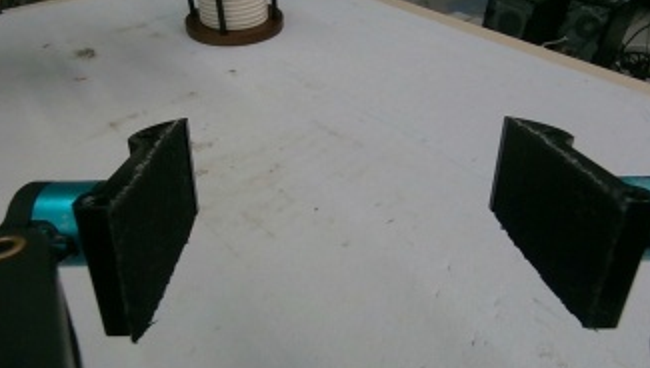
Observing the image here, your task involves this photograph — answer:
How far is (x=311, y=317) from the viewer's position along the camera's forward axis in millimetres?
209

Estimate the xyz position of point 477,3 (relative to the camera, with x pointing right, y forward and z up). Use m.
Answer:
(0.869, 2.477, 1.038)

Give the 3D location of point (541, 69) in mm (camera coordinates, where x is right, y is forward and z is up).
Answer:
(202, 408, 108)

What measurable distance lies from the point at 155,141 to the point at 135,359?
0.458 feet

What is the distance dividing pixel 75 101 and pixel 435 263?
31.3cm

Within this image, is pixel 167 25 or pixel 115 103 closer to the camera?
pixel 115 103

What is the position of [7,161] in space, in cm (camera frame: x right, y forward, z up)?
(-22.1, 29.2, 1.6)

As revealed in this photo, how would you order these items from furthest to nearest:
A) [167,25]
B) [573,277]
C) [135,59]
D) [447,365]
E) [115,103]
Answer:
[167,25]
[135,59]
[115,103]
[447,365]
[573,277]

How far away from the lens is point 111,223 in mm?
69

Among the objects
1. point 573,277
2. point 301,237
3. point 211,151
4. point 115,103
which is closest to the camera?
point 573,277

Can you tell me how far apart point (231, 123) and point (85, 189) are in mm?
254

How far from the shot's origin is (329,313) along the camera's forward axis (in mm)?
211

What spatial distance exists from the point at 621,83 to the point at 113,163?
42.7 centimetres

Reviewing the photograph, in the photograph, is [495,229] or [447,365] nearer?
[447,365]

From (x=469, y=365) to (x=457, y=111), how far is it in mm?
213

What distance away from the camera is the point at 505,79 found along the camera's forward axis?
39.2cm

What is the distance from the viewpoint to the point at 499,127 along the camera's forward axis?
13.12 inches

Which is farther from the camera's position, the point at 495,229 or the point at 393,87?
the point at 393,87

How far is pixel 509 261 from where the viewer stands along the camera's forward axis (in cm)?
23.8

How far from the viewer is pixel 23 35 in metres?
0.454

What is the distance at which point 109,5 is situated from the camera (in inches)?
20.57

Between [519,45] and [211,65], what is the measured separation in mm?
312

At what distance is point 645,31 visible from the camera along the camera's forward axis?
6.828 ft
